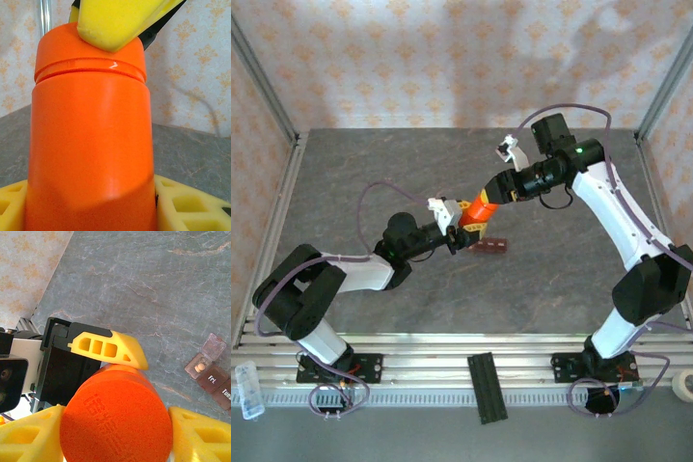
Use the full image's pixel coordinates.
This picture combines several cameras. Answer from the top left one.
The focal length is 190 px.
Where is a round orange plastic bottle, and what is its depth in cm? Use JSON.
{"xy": [90, 144], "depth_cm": 5.9}
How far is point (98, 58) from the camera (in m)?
0.064
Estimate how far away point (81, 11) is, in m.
0.061
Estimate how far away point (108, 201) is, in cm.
5.8
